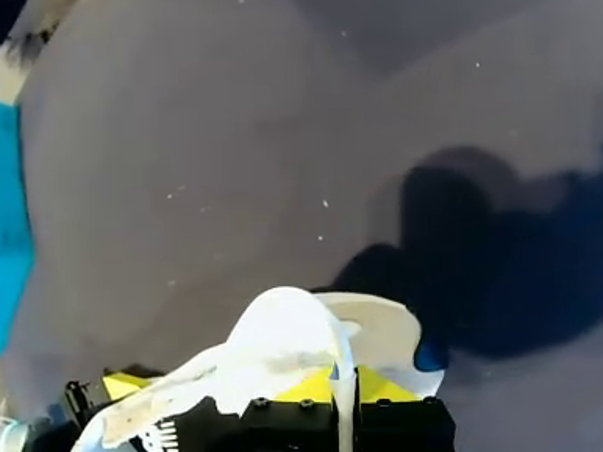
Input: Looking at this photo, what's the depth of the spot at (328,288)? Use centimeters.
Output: Somewhere near 19.7 centimeters.
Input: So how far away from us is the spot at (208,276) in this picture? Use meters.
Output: Roughly 0.227 meters from the viewpoint.
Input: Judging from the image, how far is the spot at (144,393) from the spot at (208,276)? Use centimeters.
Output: roughly 10.1 centimeters
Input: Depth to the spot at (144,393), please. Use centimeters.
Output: About 19.5 centimeters.
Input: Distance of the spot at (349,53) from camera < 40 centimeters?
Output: Yes
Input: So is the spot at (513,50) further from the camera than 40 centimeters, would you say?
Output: No
